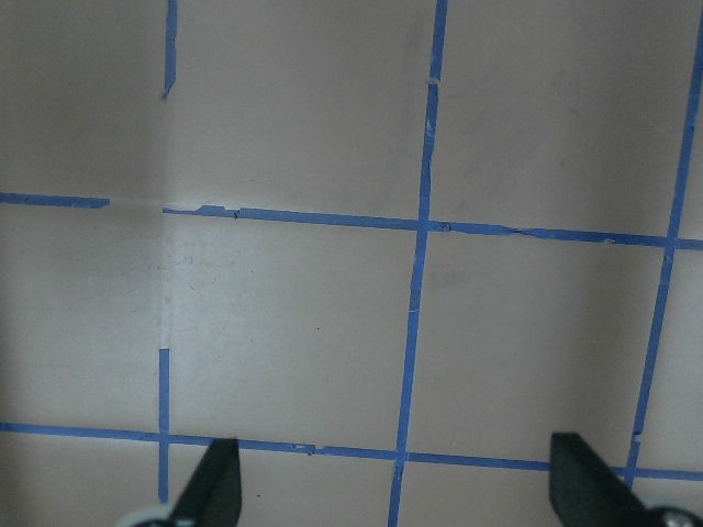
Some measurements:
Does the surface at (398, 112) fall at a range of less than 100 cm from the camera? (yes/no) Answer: Yes
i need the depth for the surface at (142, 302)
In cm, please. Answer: That's 50.8 cm.
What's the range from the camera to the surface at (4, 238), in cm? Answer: About 50.1 cm from the camera.
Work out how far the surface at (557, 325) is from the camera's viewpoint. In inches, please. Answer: Somewhere near 19.8 in.
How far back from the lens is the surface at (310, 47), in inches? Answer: 18.4 in, roughly.
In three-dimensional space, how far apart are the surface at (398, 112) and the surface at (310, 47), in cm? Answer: I get 9.9 cm.
